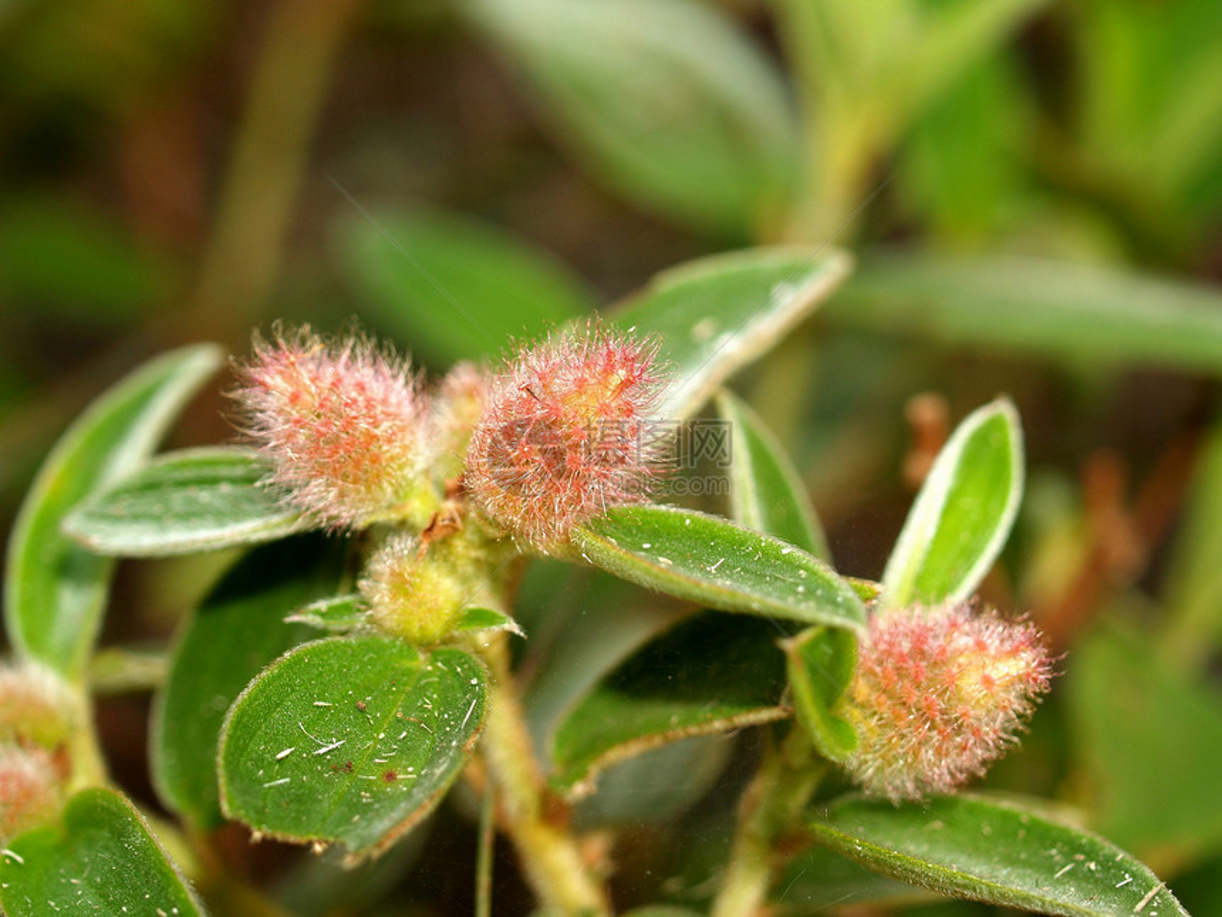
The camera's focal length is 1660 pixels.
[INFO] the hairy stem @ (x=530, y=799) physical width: 0.3cm.
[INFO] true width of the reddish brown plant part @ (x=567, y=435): 1.0cm.
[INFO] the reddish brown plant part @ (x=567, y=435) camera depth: 8.6cm.
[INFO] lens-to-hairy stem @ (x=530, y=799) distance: 9.7cm.
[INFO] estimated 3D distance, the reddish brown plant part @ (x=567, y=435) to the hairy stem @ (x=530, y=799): 2.4cm.
